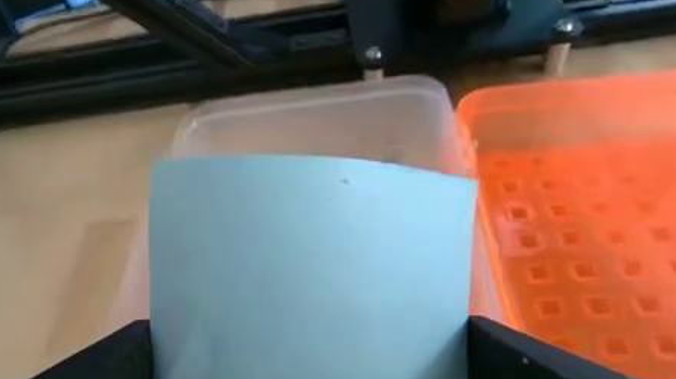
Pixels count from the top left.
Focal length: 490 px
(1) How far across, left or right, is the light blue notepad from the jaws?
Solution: Left: 0.3 cm.
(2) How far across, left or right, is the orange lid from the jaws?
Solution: Right: 13.5 cm.
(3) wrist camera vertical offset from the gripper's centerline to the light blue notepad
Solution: Up: 1.2 cm.
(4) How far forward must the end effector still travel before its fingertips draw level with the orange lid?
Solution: Approximately 9.3 cm.
